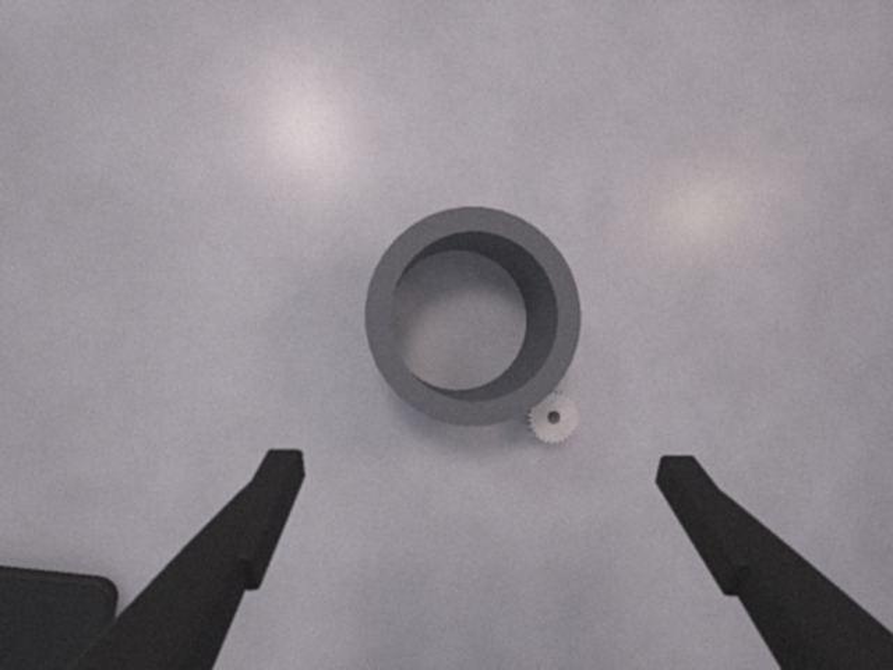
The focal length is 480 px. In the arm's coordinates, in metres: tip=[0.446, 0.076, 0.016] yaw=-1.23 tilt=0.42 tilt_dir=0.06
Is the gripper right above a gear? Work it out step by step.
Gear: pixel (557, 419)
Spot straight below the gripper: (433, 404)
Offset right in the image: about 0.071 m
Offset up in the image: about -0.013 m
Image right, in the arm's axes = (cos(yaw), sin(yaw)) = (cos(-1.23), sin(-1.23)) = (0.334, -0.942)
Image up, in the arm's axes = (-sin(yaw), cos(yaw)) = (0.942, 0.334)
Move = offset right * image right + offset up * image up = 0.071 * (0.334, -0.942) + (-0.013) * (0.942, 0.334) = (0.011, -0.071) m
New position = tip + move = (0.446, 0.076) + (0.011, -0.071) = (0.457, 0.005) m
Length of the move = sqrt(0.011^2 + (-0.071)^2) = 0.072 m
Lined up (within 0.02 m)? 0.072 >= 0.02, so no
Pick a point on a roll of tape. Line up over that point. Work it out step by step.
Roll of tape: pixel (539, 296)
Spot straight below the gripper: (433, 404)
Offset right in the image: about 0.054 m
Offset up in the image: about 0.051 m
Image right, in the arm's axes = (cos(yaw), sin(yaw)) = (cos(-1.23), sin(-1.23)) = (0.334, -0.942)
Image up, in the arm's axes = (-sin(yaw), cos(yaw)) = (0.942, 0.334)
Move = offset right * image right + offset up * image up = 0.054 * (0.334, -0.942) + 0.051 * (0.942, 0.334) = (0.066, -0.034) m
New position = tip + move = (0.446, 0.076) + (0.066, -0.034) = (0.512, 0.042) m
Length of the move = sqrt(0.066^2 + (-0.034)^2) = 0.074 m
Lined up before moving (within 0.02 m)? 0.074 >= 0.02, so no
